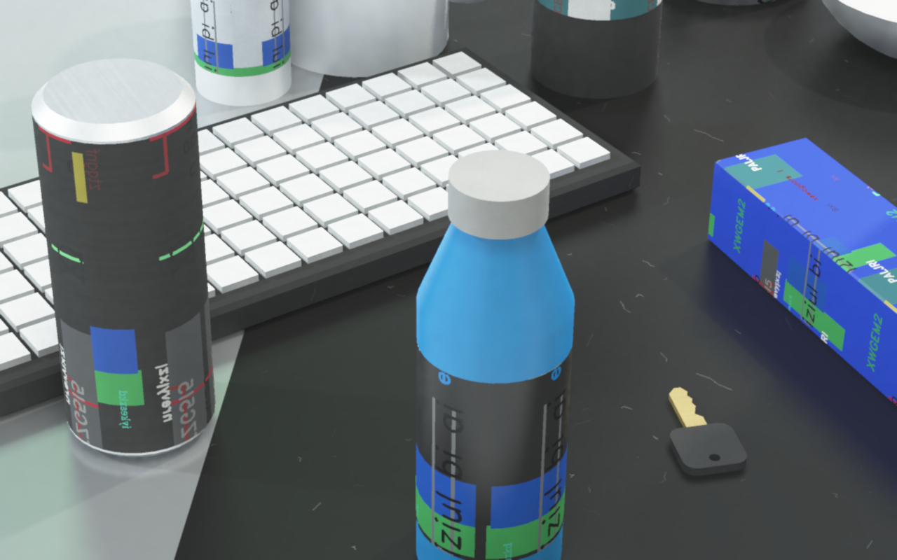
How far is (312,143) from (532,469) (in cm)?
27.7

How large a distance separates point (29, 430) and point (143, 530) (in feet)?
0.235

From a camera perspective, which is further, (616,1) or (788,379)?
(616,1)

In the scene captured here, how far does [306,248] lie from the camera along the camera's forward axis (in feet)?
2.660

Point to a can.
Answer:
[127, 253]

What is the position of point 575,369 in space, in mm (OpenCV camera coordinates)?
(48, 33, 775)

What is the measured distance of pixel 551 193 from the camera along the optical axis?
85.5 centimetres

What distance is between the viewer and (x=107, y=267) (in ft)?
2.228

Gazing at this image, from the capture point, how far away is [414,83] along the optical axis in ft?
3.041

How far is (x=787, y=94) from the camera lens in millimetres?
957

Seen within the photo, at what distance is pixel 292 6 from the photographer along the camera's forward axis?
959 millimetres

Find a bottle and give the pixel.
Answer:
(493, 370)

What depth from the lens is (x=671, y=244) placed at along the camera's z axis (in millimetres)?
848

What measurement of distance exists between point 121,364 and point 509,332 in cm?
15.6

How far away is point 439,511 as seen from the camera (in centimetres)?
65.7

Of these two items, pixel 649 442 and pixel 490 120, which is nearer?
pixel 649 442

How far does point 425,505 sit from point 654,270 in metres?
0.206

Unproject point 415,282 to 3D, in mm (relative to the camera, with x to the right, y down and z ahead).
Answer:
(-13, 1, 823)

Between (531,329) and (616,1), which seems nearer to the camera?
(531,329)
